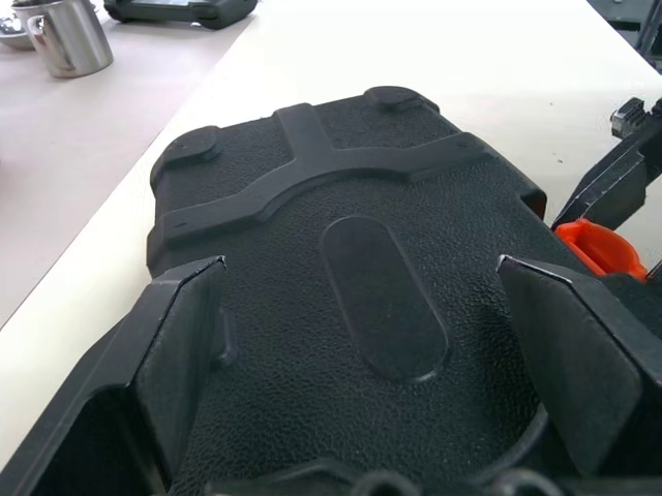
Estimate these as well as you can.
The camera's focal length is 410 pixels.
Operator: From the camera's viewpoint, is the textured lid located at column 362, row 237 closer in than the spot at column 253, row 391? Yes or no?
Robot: No.
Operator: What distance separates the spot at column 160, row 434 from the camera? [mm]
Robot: 63
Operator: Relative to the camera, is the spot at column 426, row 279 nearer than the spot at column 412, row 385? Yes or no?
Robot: No.
